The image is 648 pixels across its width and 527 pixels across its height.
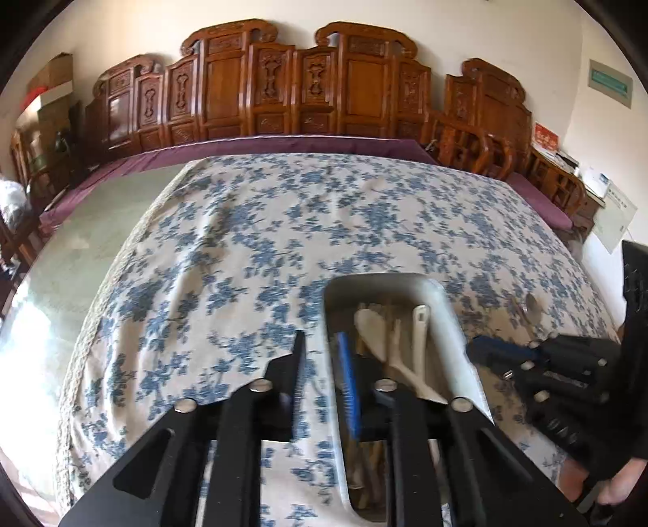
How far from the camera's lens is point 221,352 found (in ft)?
0.74

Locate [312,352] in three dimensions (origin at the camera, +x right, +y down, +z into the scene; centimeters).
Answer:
(-1.1, 7.5, 23.5)

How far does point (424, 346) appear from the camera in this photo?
0.785 feet

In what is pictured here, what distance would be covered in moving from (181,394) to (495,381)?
1.081ft

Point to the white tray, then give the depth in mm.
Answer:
(454, 324), 202 mm

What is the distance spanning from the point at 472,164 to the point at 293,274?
85.0cm

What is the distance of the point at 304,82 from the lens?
36.82 inches

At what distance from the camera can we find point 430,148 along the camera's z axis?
39.76 inches

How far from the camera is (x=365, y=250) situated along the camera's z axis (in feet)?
1.12

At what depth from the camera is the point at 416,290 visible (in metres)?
0.25

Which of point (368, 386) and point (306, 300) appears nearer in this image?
point (368, 386)

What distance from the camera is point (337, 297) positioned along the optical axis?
0.784ft

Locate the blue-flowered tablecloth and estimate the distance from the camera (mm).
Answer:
[243, 227], 361 mm

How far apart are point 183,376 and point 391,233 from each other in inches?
13.19

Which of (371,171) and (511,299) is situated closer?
(511,299)

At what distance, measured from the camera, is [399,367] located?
212 mm

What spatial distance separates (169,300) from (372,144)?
3.475ft

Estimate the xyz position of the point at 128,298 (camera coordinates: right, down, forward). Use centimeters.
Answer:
(-25.3, 3.0, 25.0)

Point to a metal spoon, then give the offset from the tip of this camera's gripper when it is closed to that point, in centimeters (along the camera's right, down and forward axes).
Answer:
(531,308), offset (31.1, 1.4, 14.5)
